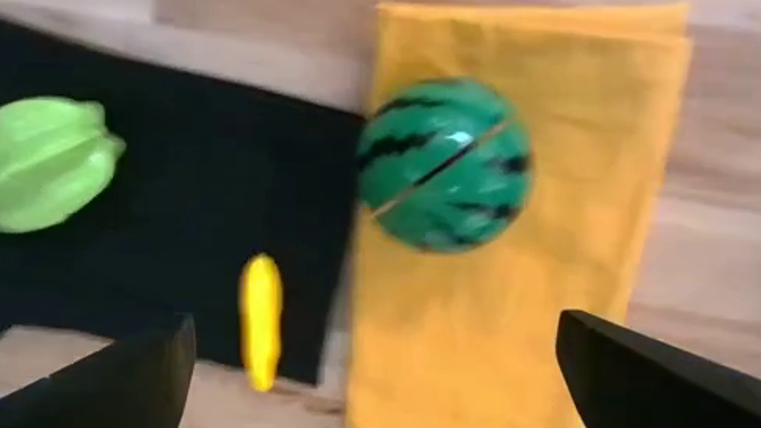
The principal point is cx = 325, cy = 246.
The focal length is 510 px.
- What is the position of the toy watermelon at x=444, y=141 in centimetres, measured from the camera along the axes x right, y down, z forward?
= (3.4, -3.2, 15.6)
